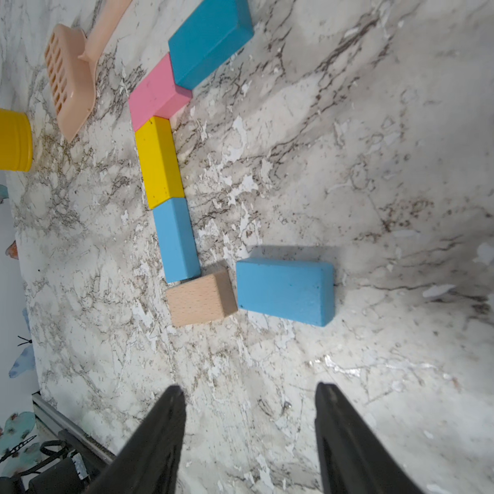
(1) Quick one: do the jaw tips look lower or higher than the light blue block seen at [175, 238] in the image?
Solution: lower
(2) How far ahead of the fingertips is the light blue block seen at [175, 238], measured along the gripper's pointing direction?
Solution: approximately 12.6cm
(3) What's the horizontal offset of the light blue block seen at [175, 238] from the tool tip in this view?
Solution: 5.3cm to the left
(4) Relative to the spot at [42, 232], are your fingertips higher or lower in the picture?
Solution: lower
